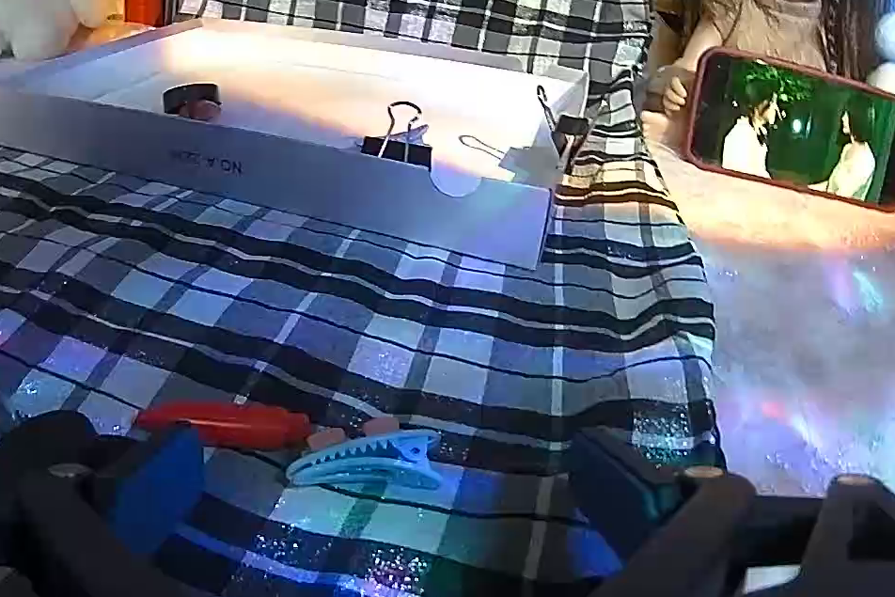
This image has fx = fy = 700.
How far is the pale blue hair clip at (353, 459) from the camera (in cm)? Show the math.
Actual size ~ 3.4 cm
Endpoints: (296, 459), (430, 459)
Apparent size = 430 - 296 = 134 px
Distance from the camera = focal length * actual size / apparent size = 700 * 3.4 / 134 = 17.8 cm
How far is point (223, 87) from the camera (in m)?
0.45
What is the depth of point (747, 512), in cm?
7.7
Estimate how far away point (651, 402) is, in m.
0.19
